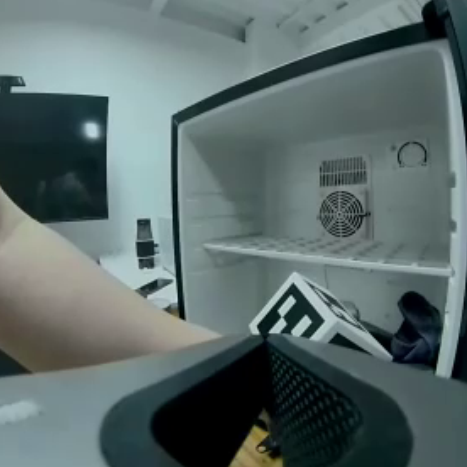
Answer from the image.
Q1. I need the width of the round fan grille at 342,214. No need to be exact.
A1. 0.08 m

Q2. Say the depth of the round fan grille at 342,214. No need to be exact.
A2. 0.43 m

